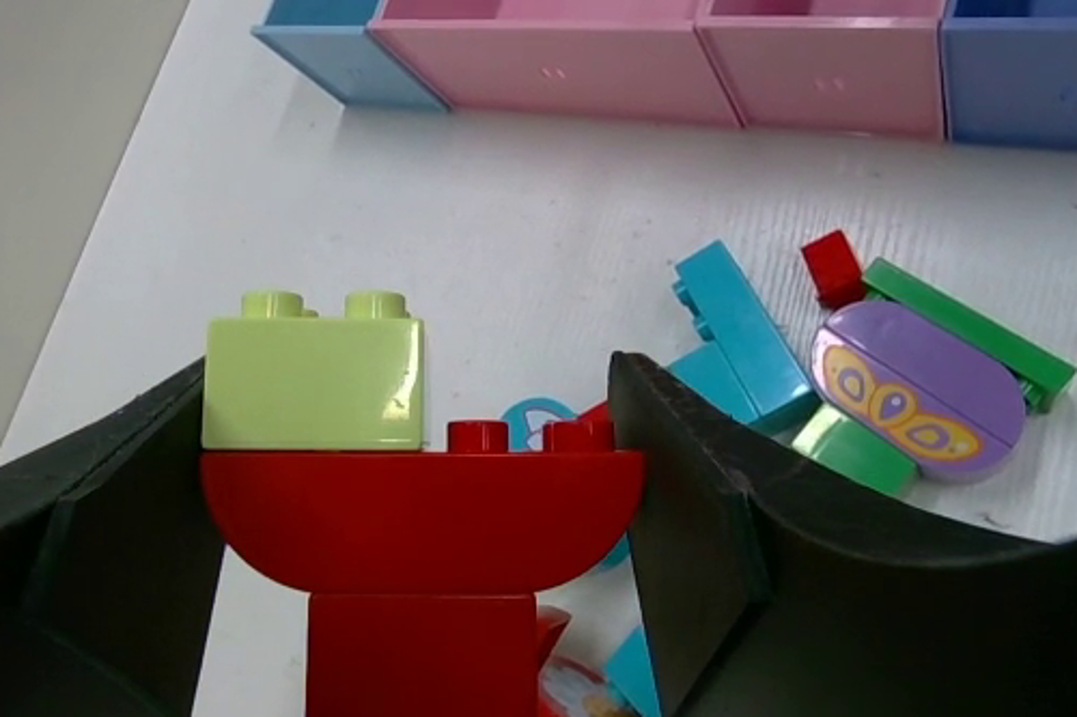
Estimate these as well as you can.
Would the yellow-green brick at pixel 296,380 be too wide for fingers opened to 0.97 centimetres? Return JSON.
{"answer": true}
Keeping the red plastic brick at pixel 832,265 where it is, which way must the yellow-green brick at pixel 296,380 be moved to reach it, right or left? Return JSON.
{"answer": "right"}
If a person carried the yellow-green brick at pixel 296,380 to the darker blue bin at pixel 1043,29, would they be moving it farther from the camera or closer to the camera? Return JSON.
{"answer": "farther"}
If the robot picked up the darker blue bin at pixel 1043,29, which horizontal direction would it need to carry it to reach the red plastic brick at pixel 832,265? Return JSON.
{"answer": "left"}
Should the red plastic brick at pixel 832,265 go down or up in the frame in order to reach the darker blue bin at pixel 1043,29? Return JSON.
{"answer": "up"}
